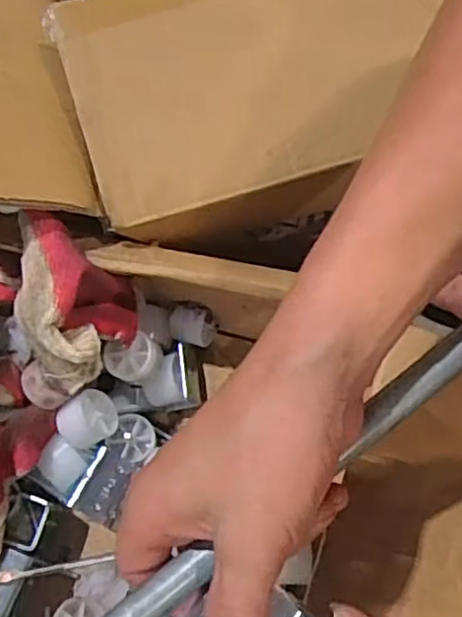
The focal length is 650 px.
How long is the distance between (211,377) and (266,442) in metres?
0.265

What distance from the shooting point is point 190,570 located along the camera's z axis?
267 mm

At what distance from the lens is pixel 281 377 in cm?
22.9

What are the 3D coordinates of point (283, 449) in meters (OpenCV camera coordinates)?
(0.018, 0.049, 0.227)

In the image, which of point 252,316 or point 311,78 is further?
point 252,316

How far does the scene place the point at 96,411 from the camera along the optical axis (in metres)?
0.437

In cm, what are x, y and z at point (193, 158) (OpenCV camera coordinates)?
(-2.3, -9.0, 39.4)

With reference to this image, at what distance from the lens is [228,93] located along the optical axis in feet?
1.313

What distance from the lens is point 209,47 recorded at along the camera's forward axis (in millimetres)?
400

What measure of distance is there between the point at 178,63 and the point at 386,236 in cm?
22.6

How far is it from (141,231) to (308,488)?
218mm

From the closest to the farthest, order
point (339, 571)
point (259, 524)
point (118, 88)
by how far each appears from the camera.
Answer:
1. point (259, 524)
2. point (339, 571)
3. point (118, 88)

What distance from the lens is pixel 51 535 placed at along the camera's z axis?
0.447 meters

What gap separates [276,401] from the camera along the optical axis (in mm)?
228

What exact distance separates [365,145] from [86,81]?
17.0 cm

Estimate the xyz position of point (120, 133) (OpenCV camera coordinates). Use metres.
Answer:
(-0.066, -0.105, 0.393)

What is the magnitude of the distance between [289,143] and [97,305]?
0.161m

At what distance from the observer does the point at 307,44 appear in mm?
399

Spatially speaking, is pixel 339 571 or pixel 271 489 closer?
pixel 271 489

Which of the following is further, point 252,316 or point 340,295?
point 252,316

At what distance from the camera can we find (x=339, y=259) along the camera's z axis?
23.1 centimetres

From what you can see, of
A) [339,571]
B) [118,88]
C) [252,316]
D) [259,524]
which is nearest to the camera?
[259,524]

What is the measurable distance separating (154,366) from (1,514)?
0.441ft
